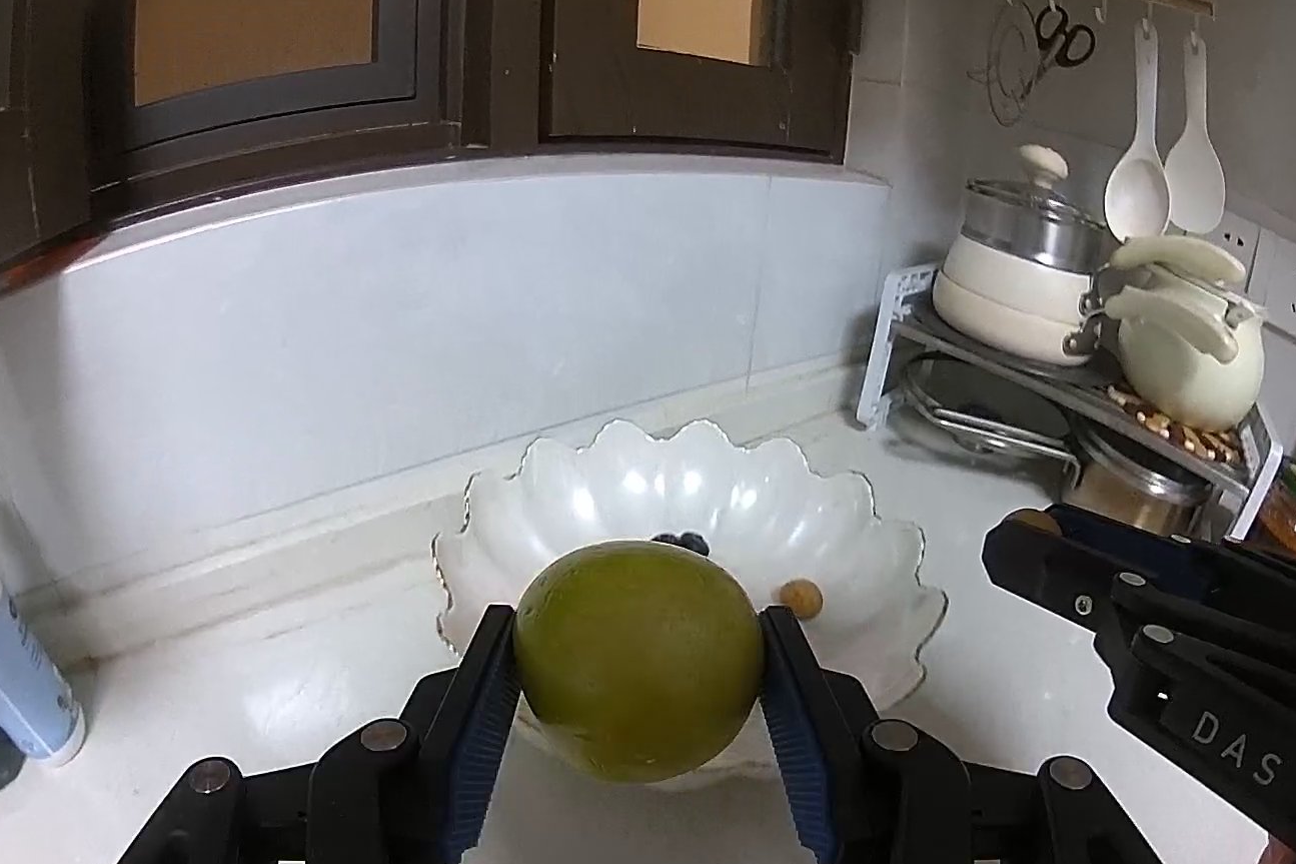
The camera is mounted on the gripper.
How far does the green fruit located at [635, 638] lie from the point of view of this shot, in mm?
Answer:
92
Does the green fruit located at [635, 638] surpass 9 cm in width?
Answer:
Nope
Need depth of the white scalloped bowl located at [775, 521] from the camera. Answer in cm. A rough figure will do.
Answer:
42
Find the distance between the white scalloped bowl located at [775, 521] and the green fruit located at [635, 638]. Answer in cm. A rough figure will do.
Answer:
34
